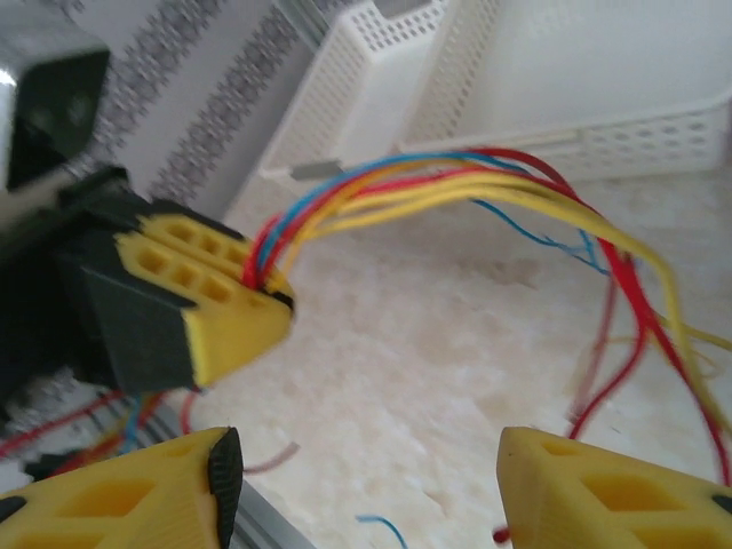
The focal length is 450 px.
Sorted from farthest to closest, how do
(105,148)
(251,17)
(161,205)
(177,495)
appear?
(251,17) > (105,148) > (161,205) > (177,495)

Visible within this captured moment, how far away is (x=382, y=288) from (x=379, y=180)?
13.07 inches

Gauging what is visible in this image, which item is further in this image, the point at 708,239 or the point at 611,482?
the point at 708,239

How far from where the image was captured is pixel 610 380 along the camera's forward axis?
0.990 feet

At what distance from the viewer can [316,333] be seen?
48.6cm

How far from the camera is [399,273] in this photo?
0.46 m

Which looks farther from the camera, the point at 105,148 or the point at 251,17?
the point at 251,17

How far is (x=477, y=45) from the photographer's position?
1.680ft

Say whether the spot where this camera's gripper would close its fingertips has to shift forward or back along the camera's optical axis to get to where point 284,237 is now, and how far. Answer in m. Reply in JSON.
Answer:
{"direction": "forward", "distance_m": 0.056}

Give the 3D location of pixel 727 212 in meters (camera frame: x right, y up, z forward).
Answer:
(0.251, 0.047, 0.308)

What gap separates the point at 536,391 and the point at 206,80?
70.0 cm

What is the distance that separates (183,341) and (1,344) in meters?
0.05

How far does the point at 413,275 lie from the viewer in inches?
17.58

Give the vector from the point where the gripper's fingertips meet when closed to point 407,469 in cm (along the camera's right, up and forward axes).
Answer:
(3.2, -11.5, 26.1)

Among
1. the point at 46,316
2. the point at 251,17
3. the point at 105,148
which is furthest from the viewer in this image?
the point at 251,17

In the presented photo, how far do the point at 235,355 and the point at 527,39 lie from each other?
51.2 cm

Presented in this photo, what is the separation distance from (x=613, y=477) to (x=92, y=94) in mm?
178

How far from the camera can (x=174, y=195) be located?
738 millimetres

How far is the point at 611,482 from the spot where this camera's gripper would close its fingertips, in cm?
4.5

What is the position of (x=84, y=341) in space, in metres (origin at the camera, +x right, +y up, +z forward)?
(-0.105, -0.023, 0.167)

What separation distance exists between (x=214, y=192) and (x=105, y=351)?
667 millimetres

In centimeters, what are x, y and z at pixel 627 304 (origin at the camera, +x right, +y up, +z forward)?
(18.6, -1.8, 31.9)

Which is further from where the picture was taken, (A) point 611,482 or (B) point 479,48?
(B) point 479,48

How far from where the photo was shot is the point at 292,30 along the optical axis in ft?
2.72

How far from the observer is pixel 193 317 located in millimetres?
145

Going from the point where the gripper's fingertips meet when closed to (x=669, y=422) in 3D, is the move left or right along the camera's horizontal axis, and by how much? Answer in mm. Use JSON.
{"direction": "right", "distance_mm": 185}

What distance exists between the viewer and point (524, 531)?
3.16 inches
